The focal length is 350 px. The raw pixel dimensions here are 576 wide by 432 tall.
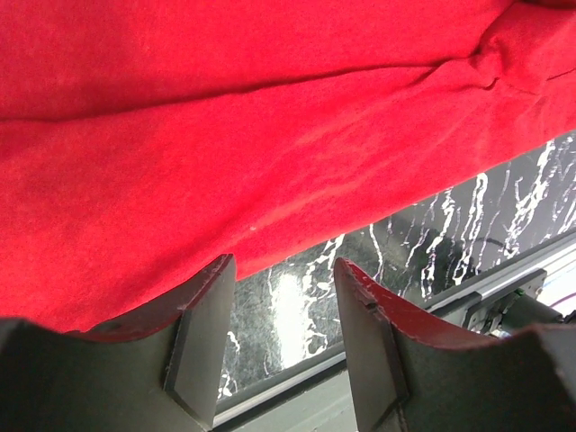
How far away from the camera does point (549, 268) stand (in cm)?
57.9

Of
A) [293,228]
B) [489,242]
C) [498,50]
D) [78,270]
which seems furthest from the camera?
[489,242]

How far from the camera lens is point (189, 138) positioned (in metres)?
0.185

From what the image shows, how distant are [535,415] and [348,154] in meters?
0.221

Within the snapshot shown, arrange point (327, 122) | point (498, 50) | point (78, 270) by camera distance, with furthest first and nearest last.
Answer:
point (498, 50) > point (327, 122) > point (78, 270)

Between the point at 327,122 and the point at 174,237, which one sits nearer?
the point at 174,237

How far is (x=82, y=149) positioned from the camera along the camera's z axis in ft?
0.533

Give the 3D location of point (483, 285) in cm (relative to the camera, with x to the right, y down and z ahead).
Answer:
(26.4, 9.0, 47.2)

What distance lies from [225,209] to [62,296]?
9.8cm

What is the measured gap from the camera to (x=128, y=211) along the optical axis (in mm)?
184

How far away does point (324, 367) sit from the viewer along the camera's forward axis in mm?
349

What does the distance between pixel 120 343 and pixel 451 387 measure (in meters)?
0.048

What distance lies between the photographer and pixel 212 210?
0.209m

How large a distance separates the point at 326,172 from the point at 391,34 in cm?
9.9

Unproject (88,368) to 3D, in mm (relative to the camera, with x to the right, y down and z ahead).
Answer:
(-27, 20, 47)

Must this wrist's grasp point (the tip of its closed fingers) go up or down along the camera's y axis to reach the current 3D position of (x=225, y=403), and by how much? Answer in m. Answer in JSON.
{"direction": "down", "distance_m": 0.135}

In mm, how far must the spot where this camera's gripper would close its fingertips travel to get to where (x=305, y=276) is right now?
134

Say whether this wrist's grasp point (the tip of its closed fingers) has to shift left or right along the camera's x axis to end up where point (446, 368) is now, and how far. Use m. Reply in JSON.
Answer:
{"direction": "right", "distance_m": 0.024}

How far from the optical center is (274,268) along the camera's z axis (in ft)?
0.850

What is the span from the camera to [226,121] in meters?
0.192

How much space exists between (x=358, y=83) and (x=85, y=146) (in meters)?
0.162

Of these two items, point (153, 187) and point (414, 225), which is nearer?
point (153, 187)

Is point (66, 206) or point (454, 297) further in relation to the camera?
point (454, 297)

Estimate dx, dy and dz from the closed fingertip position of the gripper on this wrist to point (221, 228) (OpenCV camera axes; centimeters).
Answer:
(-4.0, -1.4, 6.7)

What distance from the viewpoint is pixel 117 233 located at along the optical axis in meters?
0.186

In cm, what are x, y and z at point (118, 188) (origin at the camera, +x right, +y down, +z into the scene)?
(-8.7, -1.6, 17.7)

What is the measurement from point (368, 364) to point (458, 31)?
10.43 inches
